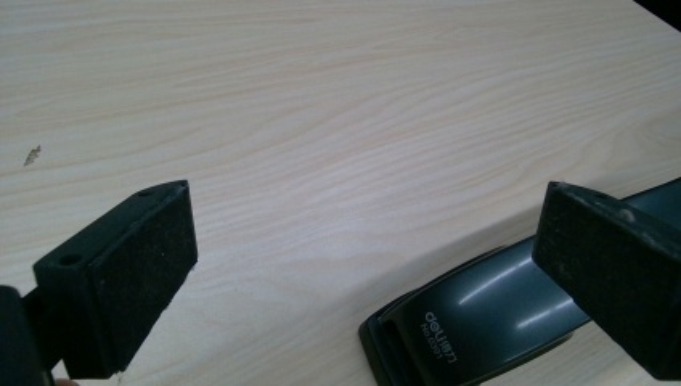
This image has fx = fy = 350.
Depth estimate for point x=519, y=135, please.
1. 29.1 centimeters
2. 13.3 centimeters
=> 1
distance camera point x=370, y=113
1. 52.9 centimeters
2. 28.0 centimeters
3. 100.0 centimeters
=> 2
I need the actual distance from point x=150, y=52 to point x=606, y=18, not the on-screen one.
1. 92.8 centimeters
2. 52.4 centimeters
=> 2
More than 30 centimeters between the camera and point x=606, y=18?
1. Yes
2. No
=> 1
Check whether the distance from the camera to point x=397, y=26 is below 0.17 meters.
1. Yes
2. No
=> 2
